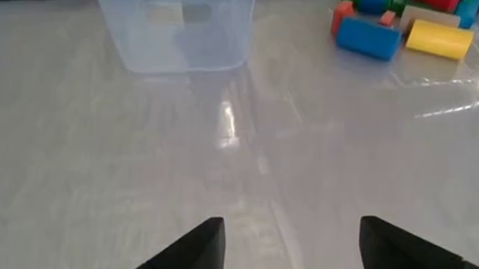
Could the gripper sweep through the whole left half of the photo and hit the blue block at (371, 40)? -> no
If someone slid the yellow block at (437, 40) farther out on the gripper's same side, would it move left or right as seen by the camera? -> right
